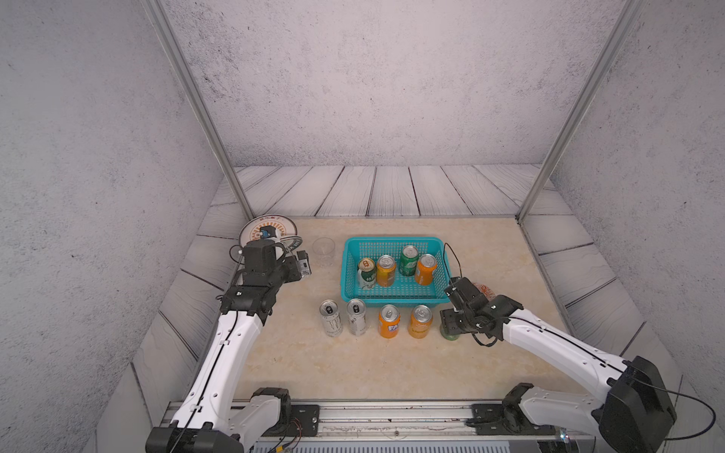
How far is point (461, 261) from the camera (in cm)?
109.3
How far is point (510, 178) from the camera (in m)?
1.124
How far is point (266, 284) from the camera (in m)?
0.571
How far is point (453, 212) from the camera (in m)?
1.261
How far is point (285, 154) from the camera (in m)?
1.041
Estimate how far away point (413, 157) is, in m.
1.051
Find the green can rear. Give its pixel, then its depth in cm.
(409, 259), 96.4 cm
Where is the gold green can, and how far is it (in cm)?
(366, 283), 96.2 cm
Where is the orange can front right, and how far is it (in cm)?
(420, 319), 82.2 cm
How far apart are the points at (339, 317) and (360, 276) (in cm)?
16.1
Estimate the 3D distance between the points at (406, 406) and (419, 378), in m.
0.082
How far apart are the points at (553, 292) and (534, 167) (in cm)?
47.5
